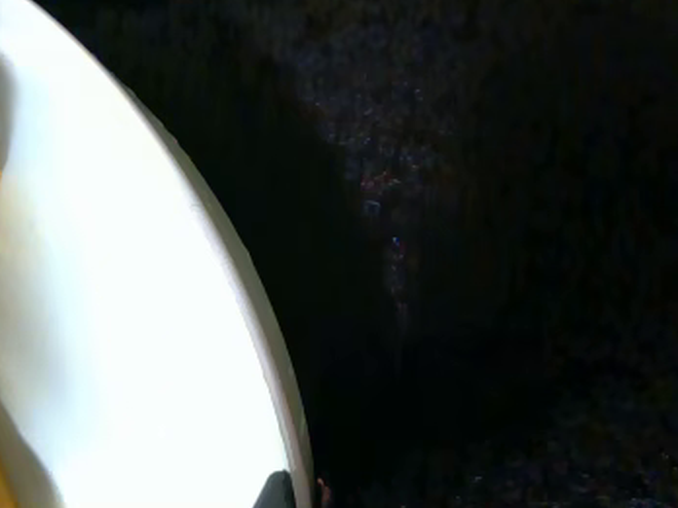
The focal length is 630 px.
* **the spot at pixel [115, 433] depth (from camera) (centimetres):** 11.4
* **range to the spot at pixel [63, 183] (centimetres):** 11.7
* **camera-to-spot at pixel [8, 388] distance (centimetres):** 12.3
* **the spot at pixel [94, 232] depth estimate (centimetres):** 11.5
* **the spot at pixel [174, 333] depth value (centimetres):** 10.8
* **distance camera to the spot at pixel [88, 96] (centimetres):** 10.7
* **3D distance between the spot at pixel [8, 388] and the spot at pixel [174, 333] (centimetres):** 4.4
